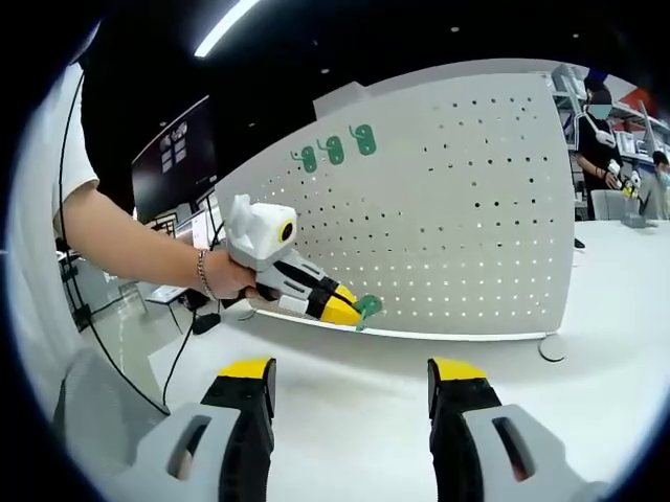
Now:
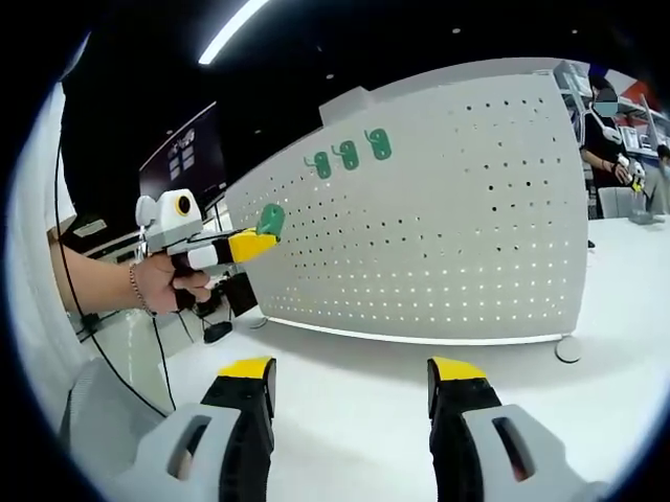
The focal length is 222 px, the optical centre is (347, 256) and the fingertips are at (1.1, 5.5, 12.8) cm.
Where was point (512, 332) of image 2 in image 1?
[495, 328]
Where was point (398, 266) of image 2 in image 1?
[381, 259]
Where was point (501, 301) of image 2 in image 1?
[484, 297]
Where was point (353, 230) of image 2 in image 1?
[337, 224]
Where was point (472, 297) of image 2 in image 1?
[454, 292]
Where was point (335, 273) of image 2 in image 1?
[319, 265]
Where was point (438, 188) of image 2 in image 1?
[421, 184]
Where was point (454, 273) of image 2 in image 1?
[437, 268]
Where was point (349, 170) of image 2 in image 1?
[334, 165]
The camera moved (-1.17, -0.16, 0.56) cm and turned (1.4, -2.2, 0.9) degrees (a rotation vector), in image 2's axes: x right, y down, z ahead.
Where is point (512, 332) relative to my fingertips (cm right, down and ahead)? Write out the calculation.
Same point in image 1: (495, 328)
Lens distortion: too large to triangulate
Depth ~ 24.8 cm
Right of the camera ~ 24.5 cm
Down from the camera ~ 11.2 cm
From the fingertips = (right, down, depth) - fingertips = (24.5, 11.2, 24.8) - (1.1, 5.5, 12.8) = (23.4, 5.7, 12.0) cm
Would the fingertips close on that exact spot? no
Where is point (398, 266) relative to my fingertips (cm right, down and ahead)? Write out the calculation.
Same point in image 1: (381, 259)
Lens distortion: small
Corrected for the turn = (381, 259) rotated by (-1.4, 2.2, -0.9) degrees = (390, 264)
Shift in x = 390 - 398 = -8 px, too small to triangulate
Depth ~ 32.1 cm
Right of the camera = (x - centre x) * depth / focal length = (398 - 347) * 32.1 / 222 = 7.4 cm
Down from the camera = (y - centre y) * depth / focal length = (266 - 256) * 32.1 / 222 = 1.4 cm
From the fingertips = (right, down, depth) - fingertips = (7.4, 1.4, 32.1) - (1.1, 5.5, 12.8) = (6.3, -4.1, 19.3) cm
Would the fingertips close on that exact spot? no
